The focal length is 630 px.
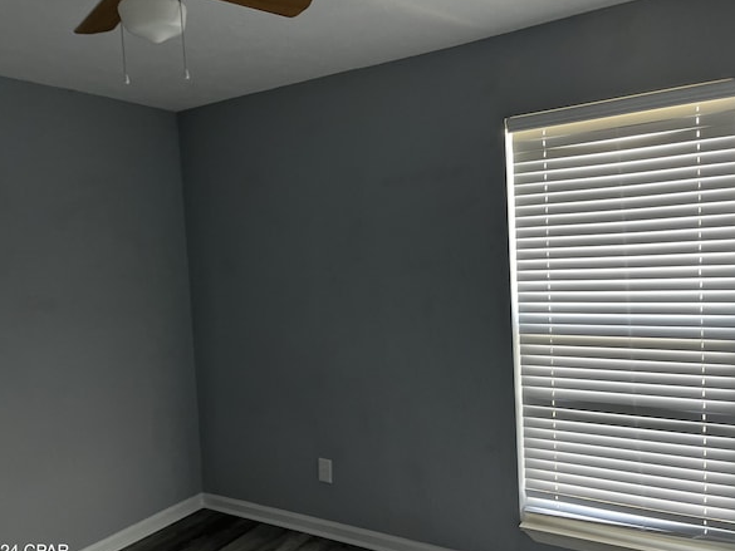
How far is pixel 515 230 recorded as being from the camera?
2.71 m

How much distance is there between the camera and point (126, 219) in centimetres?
340

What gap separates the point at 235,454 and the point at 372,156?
1.90m

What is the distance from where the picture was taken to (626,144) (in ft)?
8.04

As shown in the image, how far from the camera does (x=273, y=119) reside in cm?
336

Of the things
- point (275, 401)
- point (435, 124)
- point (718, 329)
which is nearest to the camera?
point (718, 329)

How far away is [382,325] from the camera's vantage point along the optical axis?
308 cm

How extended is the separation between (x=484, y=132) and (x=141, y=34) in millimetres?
1587

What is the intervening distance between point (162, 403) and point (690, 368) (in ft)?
8.89

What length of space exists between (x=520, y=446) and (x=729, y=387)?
33.9 inches

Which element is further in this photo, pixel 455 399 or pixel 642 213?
pixel 455 399

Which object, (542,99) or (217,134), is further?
(217,134)

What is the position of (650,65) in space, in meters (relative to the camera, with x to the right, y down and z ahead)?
(1.07, -0.79, 2.38)

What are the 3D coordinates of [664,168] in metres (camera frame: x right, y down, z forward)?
(1.12, -0.40, 2.39)

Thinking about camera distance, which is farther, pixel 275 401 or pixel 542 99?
pixel 275 401

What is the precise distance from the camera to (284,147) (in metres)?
3.33

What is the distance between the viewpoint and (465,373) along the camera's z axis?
112 inches

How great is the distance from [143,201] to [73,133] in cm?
51

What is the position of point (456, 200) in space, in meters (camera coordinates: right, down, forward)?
(0.40, -0.34, 2.82)

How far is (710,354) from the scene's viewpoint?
2.35 meters

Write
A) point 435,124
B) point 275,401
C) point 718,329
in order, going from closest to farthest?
point 718,329
point 435,124
point 275,401

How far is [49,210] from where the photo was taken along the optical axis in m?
3.04

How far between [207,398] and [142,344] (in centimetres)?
53
